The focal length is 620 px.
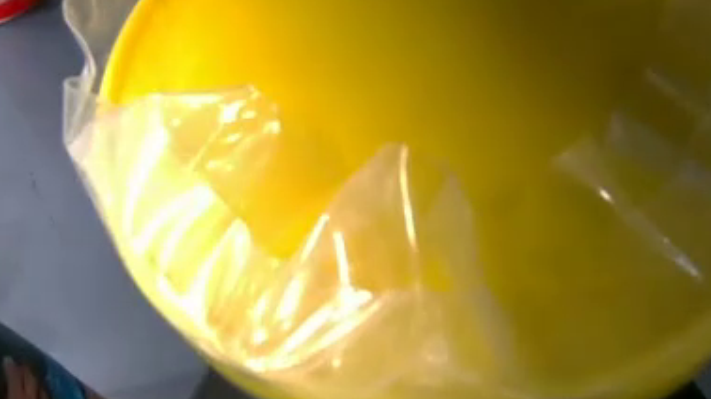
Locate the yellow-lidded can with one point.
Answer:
(469, 130)

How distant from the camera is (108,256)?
0.995ft

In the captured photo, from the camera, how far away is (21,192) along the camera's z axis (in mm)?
330

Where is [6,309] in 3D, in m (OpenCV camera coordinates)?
(-0.163, 0.052, 0.289)

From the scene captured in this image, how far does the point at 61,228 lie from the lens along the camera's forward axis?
1.033 feet

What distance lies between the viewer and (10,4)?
0.42 meters

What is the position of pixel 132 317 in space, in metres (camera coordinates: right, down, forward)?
(-0.102, 0.054, 0.284)

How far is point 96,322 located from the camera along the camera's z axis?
283mm

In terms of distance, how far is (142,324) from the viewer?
28.1 centimetres

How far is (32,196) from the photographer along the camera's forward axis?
1.076 feet

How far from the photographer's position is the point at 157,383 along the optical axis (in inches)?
10.38
